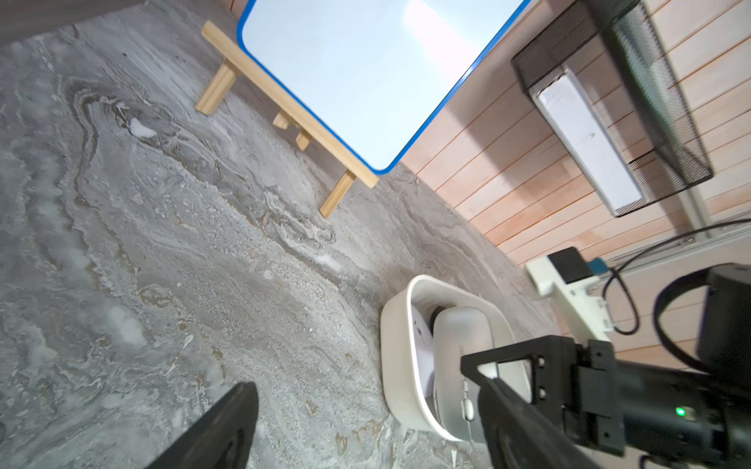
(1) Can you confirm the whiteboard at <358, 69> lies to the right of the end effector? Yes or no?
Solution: No.
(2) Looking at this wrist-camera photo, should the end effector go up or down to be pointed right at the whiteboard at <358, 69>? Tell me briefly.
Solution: Head up to aim at the whiteboard at <358, 69>.
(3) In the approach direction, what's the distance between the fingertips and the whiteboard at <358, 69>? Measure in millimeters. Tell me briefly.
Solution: The whiteboard at <358, 69>: 262 mm.
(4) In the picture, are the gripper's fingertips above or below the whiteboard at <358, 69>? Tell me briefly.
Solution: In the picture, the gripper's fingertips are below the whiteboard at <358, 69>.
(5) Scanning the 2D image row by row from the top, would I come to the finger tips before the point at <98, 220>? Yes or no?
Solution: No.
